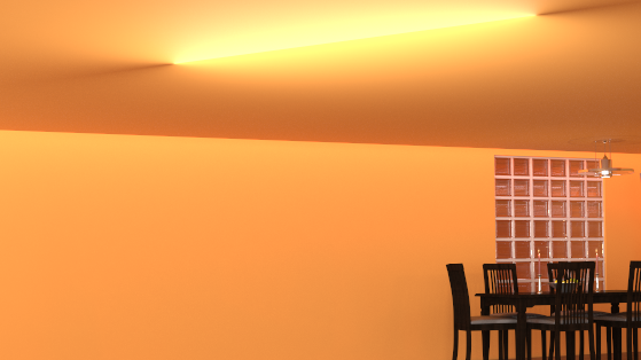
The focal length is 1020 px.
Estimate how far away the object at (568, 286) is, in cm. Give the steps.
Edges: (548, 287), (589, 285)
Real size ≈ 30.4 cm
Size in pixels = √((589 − 548)² + (287 − 285)²) = 41 px
Distance from the camera = focal length × real size / size in pixels = 1020 × 30.4 / 41 = 756.3 cm
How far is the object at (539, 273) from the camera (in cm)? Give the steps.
Edges: (539, 257), (540, 293)
Real size ≈ 25.6 cm
Size in pixels = √((540 − 539)² + (293 − 257)²) = 36 px
Distance from the camera = focal length × real size / size in pixels = 1020 × 25.6 / 36 = 725.3 cm
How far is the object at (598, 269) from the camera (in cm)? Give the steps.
Edges: (599, 249), (598, 291)
Real size ≈ 31.5 cm
Size in pixels = √((599 − 598)² + (291 − 249)²) = 42 px
Distance from the camera = focal length × real size / size in pixels = 1020 × 31.5 / 42 = 765.0 cm
